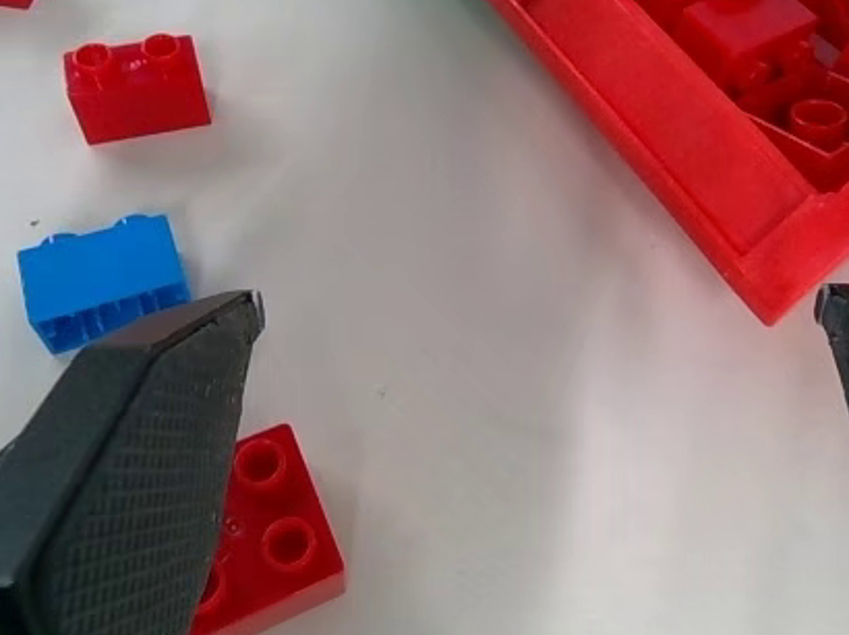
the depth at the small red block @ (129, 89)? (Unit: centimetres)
About 20.5cm.
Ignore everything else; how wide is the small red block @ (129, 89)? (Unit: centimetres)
About 3.1cm.
